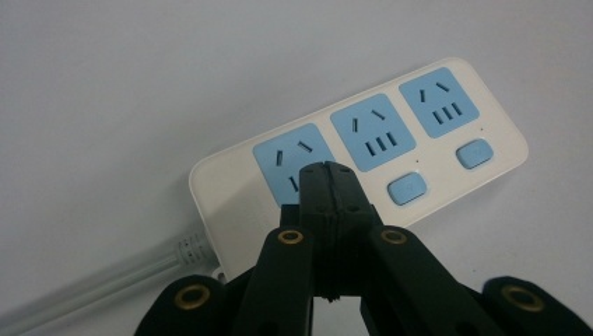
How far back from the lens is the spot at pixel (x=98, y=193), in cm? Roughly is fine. Approximately 17 centimetres
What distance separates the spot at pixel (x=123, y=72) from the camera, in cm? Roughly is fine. Approximately 19 centimetres
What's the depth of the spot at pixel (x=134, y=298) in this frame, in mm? Approximately 152 millimetres
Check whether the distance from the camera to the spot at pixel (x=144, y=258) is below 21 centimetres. Yes
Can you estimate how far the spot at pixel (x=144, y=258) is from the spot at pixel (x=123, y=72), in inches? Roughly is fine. Approximately 5 inches
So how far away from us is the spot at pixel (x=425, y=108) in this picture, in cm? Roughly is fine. Approximately 16 centimetres
